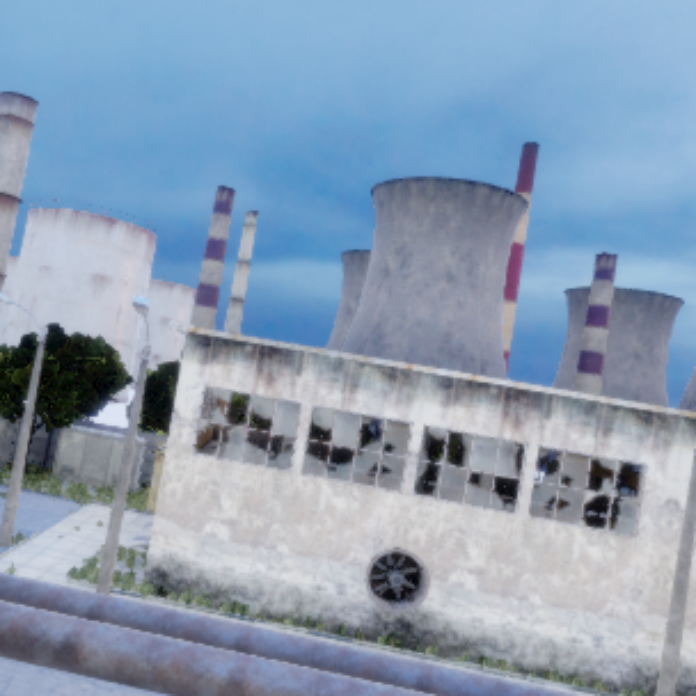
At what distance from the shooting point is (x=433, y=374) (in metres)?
28.1

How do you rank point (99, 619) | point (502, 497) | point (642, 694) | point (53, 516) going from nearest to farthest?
point (99, 619) < point (642, 694) < point (53, 516) < point (502, 497)

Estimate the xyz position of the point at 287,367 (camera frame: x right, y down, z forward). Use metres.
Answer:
(-2.50, 0.75, 27.50)

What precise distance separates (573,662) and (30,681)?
62.3ft

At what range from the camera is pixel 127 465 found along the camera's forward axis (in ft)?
73.3

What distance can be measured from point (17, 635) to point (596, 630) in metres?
24.7

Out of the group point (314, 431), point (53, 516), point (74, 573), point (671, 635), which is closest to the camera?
point (671, 635)

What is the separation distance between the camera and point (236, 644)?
29.3ft

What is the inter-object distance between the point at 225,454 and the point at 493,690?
30054 mm

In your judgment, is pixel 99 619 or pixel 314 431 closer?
pixel 99 619

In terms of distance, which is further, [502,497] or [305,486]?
[502,497]

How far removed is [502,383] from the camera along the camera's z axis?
27848 millimetres

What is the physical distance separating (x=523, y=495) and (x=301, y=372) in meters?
9.03

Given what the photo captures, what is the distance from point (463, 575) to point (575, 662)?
4.75 meters

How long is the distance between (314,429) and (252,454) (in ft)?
31.2

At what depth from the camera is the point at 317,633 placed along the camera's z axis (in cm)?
2644

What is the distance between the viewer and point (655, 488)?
2864 cm

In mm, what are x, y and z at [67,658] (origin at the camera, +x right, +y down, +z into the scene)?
(-3135, 3452, 7709)

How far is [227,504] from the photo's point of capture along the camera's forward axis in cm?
2700

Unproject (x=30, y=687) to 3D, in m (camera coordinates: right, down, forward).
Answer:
(-7.92, 8.48, 17.11)

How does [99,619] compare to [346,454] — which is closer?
[99,619]

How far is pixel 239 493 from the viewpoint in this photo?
27.1m

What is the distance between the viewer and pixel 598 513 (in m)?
44.6
